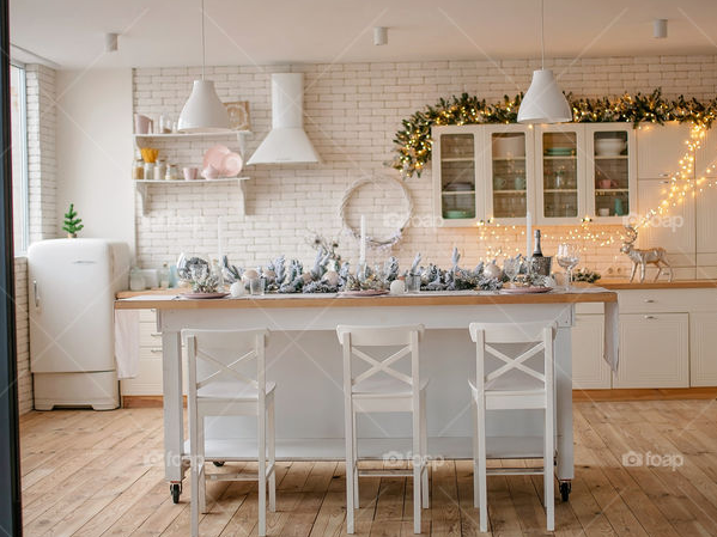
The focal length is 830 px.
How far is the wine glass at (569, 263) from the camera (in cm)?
482.0
